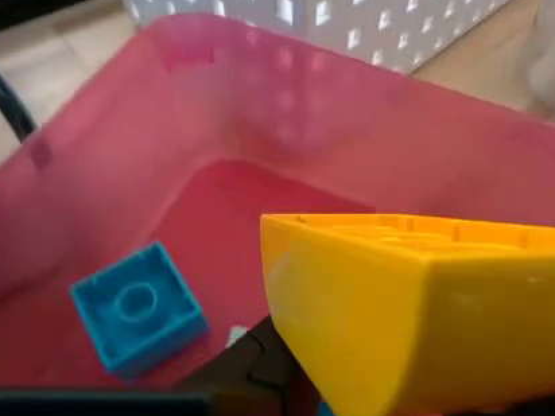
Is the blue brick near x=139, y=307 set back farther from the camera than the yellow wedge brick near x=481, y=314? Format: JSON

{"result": true}

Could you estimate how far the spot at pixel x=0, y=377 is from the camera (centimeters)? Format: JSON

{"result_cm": 14.8}

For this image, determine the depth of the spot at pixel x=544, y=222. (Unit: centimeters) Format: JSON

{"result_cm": 15.9}

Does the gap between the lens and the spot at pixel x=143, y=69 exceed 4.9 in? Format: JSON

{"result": true}

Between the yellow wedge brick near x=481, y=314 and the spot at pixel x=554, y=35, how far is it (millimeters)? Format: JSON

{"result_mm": 305}

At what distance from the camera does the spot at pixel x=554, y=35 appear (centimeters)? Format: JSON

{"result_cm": 26.2}

